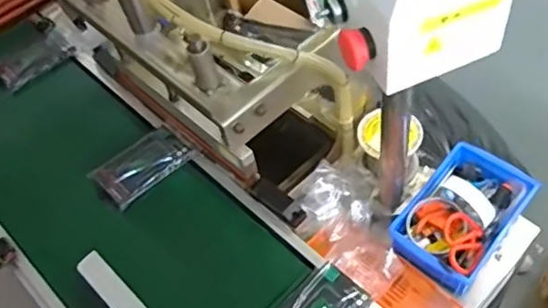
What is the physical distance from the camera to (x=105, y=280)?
73.8 centimetres

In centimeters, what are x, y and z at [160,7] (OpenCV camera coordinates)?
(-14.2, -18.5, 71.9)

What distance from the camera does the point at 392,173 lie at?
2.575ft

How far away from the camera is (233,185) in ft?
2.783

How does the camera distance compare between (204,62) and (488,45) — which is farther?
(204,62)

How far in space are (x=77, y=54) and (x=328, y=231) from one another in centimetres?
56.1

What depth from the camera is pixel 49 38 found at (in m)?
1.067

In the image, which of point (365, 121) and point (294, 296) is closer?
point (294, 296)

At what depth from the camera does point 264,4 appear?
1761mm

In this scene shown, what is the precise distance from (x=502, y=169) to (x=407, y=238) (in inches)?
7.46

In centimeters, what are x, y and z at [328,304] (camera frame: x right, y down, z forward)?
(6.8, 18.7, 70.1)

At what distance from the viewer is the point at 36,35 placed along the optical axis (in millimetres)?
1078

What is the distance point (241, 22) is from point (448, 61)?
2.022 ft

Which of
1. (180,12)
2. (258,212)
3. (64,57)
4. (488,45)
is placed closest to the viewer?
(488,45)

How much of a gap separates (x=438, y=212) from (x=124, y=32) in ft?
1.703

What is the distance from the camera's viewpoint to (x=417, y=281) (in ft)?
2.633

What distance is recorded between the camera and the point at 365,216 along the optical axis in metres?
0.861

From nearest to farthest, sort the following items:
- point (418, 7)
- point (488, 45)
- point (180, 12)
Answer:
point (418, 7) → point (488, 45) → point (180, 12)

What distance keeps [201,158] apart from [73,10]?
0.288m

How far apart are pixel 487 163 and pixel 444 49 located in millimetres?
412

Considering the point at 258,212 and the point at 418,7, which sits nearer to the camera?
the point at 418,7

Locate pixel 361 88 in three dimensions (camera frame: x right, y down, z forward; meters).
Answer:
(0.133, -0.099, 0.844)

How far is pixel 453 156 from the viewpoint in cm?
85.5
